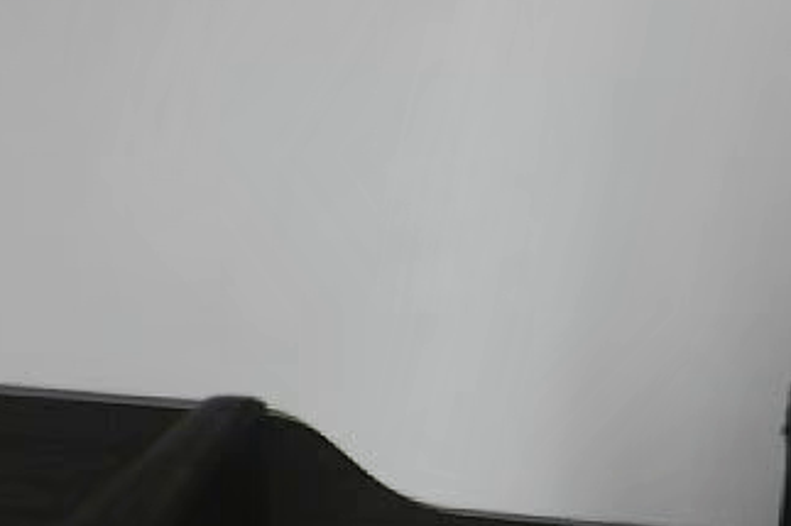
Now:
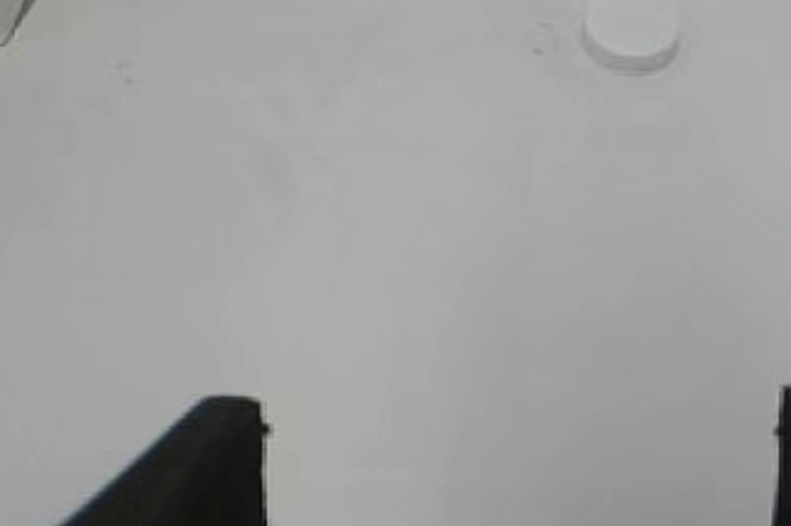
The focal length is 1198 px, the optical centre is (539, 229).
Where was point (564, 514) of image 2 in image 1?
[760, 285]
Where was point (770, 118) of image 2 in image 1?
out of view
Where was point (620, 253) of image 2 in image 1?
out of view
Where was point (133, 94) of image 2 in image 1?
out of view
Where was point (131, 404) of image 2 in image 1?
[317, 185]
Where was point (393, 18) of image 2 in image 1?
out of view
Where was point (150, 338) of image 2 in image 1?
[328, 116]
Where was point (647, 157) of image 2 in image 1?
out of view
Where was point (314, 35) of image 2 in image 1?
out of view
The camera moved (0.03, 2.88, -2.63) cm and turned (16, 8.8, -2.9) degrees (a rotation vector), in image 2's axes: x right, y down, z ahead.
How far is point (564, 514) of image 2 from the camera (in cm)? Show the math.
Match in image 1: (760, 285)
Lens distortion: small
Corrected for the turn = (760, 285) rotated by (-16, -8.8, 2.9) degrees = (567, 638)
Disparity in y = 638 - 514 = 124 px
Pixels from centre = 638 - 229 = 409 px
Depth = (focal length * move down - pixels from centre * move ahead) / disparity = (1198 * 2.88 - 409 * (-2.63)) / 124 = (3450.24 - (-1075.67)) / 124 = 4525.91 / 124 = 36.5 cm
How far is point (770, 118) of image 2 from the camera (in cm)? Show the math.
Match in image 1: out of view, so can't triangulate
Estimated depth: about 46.5 cm
